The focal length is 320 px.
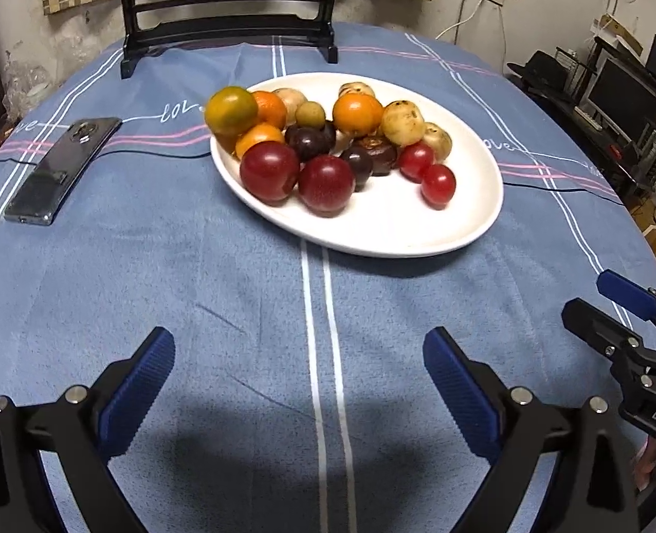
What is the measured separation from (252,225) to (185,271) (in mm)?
55

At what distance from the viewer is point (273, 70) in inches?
15.00

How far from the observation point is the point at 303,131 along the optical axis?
215 millimetres

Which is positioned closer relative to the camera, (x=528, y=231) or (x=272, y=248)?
(x=272, y=248)

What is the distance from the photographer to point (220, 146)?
0.710 feet

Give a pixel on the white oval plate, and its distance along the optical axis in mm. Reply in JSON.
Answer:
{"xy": [400, 233], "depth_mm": 227}

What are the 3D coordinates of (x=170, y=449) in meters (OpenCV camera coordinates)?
(-0.076, 0.095, 0.125)

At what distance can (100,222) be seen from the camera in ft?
0.640

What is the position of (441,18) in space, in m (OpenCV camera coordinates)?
(0.483, -0.956, 0.906)

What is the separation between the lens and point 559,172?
1.075ft

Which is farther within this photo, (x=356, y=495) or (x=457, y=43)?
(x=457, y=43)

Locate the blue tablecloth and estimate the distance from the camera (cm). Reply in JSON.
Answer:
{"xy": [195, 274], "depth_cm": 18.3}

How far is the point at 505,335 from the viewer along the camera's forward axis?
0.193 meters

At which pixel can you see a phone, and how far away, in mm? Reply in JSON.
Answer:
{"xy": [61, 171], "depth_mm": 209}

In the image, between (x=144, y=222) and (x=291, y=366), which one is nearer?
(x=291, y=366)

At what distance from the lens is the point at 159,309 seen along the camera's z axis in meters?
0.169

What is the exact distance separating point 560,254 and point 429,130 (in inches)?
7.01

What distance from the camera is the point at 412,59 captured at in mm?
467

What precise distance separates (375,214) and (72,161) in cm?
28.8

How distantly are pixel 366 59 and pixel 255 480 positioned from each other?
556 mm
